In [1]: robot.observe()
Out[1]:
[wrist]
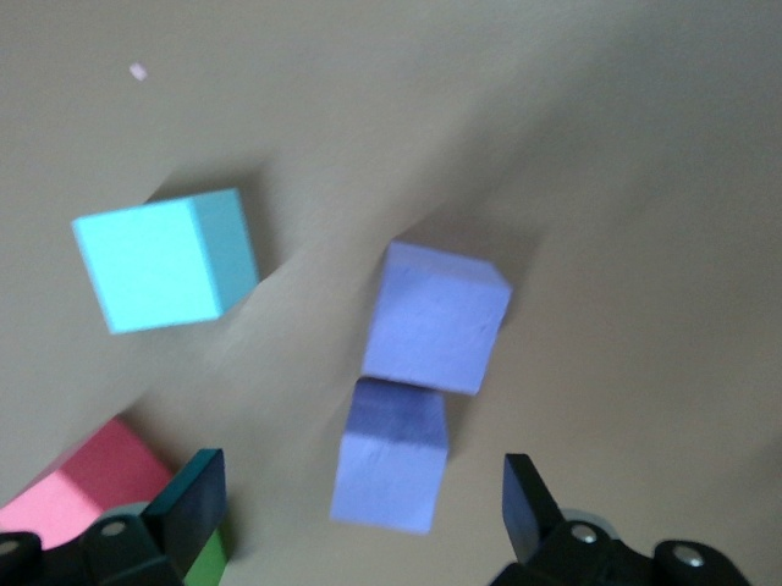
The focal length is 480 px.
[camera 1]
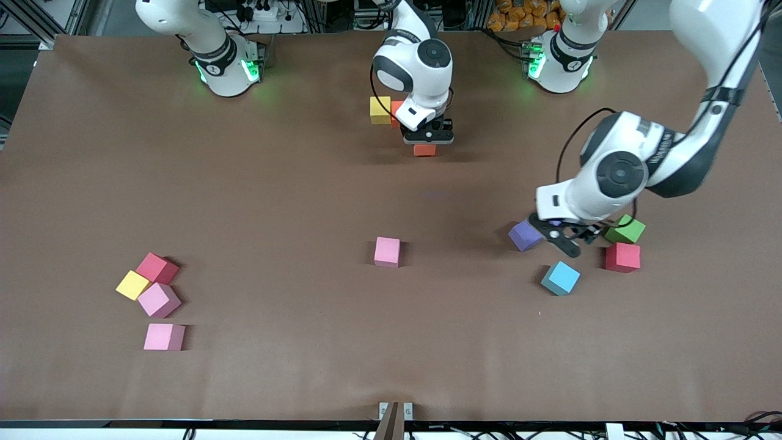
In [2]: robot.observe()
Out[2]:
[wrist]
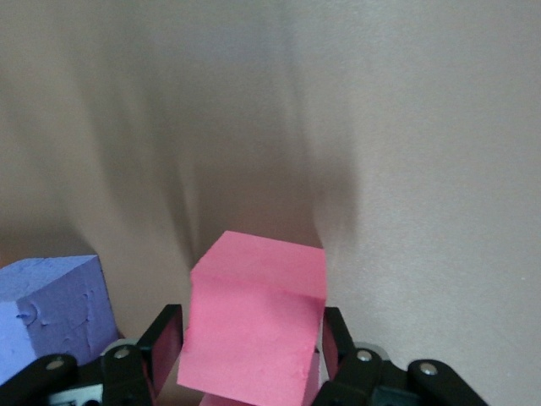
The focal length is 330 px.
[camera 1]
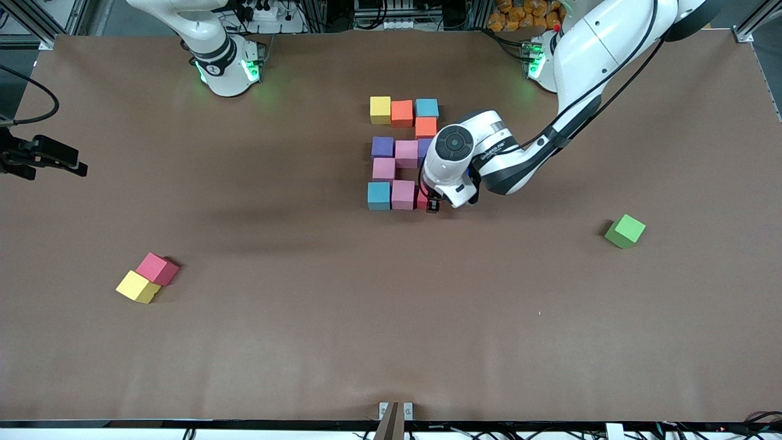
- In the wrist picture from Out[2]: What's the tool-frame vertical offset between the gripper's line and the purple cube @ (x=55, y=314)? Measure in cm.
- 0.2 cm up
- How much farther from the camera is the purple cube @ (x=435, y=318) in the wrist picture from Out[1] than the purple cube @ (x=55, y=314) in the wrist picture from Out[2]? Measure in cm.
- 5.7 cm
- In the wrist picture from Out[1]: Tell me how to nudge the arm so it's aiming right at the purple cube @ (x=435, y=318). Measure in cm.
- 3.0 cm to the right; 4.5 cm up
